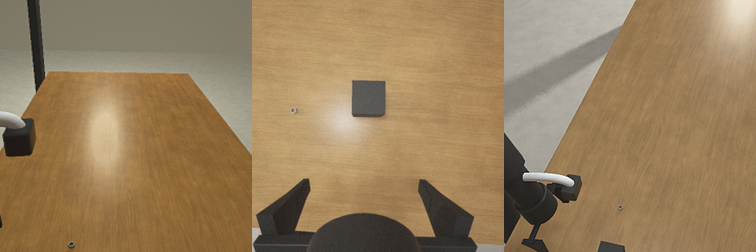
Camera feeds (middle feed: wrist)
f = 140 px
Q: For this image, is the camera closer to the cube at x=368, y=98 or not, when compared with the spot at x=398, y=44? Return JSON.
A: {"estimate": true}
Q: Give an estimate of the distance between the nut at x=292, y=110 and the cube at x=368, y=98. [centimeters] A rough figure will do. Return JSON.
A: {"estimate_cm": 14}
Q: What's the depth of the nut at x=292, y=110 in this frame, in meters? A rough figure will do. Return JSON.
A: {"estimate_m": 0.22}
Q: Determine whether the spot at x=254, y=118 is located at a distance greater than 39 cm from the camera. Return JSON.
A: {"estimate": false}
